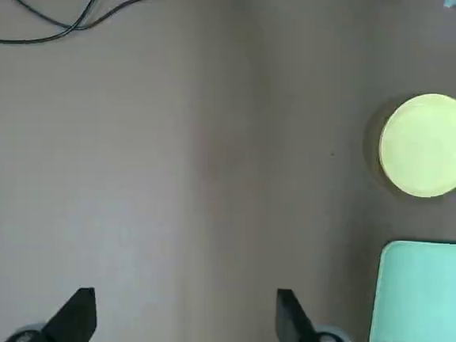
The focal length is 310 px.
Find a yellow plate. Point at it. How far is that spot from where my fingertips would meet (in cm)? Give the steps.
Where the fingertips would meet: pixel (187, 294), depth ≈ 15.6 cm
Yellow plate: pixel (422, 145), depth ≈ 56.7 cm
Ahead = object depth − fingertip depth = 56.7 − 15.6 = 41.1 cm
Right of the fingertips ≈ 41.5 cm
Down from the fingertips ≈ -14.2 cm
Total distance = √(ahead² + right² + down²) = √(41.1² + 41.5² + (-14.2)²) = 60.1 cm
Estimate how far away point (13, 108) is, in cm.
51.5
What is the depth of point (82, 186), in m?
0.534
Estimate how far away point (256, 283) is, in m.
0.570
